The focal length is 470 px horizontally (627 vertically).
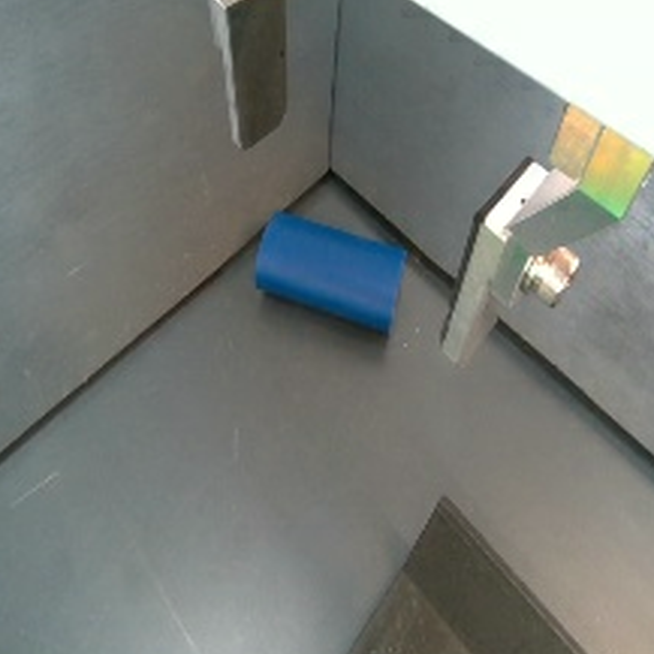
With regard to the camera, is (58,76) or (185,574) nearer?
(185,574)

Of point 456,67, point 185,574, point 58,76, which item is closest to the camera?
point 185,574

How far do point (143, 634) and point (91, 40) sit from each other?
0.275 meters

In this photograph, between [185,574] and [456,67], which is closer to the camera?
[185,574]

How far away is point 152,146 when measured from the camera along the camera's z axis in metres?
0.325

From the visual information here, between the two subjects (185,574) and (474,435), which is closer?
(185,574)

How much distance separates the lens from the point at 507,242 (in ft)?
0.369

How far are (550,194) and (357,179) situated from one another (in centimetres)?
29.7

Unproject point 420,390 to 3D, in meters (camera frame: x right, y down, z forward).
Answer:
(0.063, 0.032, 0.323)

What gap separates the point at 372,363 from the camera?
1.088 feet

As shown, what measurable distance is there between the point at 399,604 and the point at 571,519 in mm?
114

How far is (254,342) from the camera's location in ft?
1.106

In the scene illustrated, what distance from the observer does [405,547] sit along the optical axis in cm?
27.7

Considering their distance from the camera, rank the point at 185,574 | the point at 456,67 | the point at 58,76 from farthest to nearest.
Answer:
the point at 456,67
the point at 58,76
the point at 185,574

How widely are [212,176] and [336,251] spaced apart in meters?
0.104

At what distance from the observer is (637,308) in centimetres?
29.7

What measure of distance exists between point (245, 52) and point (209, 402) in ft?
0.659

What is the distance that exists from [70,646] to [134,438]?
0.092 meters

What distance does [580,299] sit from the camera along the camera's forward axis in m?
0.312

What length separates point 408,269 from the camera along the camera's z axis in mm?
369

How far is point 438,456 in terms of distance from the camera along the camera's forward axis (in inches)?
11.88

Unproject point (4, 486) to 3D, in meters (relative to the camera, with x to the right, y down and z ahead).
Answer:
(-0.199, 0.074, 0.287)

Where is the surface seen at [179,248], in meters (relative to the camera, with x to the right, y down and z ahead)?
(-0.108, -0.043, 0.340)
